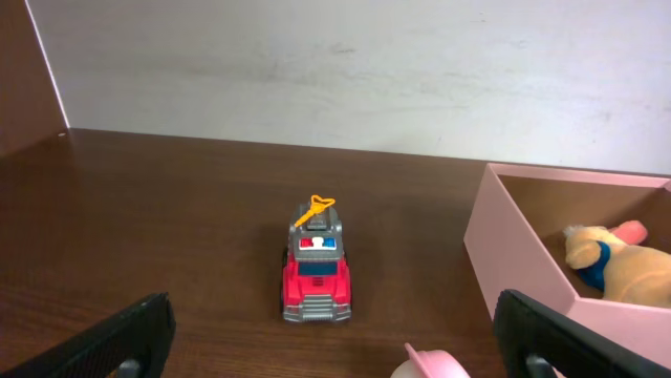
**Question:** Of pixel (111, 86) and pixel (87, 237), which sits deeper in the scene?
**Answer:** Pixel (111, 86).

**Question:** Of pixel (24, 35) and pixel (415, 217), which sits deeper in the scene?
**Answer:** Pixel (24, 35).

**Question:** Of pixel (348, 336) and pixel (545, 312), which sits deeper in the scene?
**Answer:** Pixel (348, 336).

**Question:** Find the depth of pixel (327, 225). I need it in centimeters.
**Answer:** Roughly 28.7 centimetres.

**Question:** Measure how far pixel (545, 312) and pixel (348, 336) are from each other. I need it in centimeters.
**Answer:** Roughly 23.3 centimetres.

